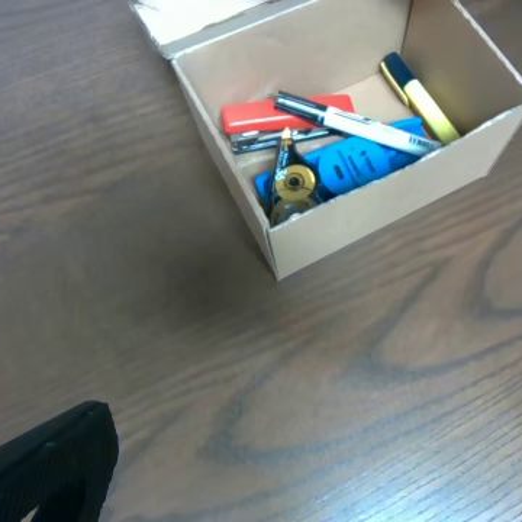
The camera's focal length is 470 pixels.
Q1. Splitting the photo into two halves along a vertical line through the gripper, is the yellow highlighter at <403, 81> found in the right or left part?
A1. right

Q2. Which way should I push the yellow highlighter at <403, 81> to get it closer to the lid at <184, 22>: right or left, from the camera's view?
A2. left

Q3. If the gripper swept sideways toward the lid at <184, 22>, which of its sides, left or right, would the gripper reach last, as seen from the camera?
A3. left

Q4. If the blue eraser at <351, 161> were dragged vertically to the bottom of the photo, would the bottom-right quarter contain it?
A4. yes

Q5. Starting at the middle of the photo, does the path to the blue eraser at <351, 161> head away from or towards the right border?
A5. towards

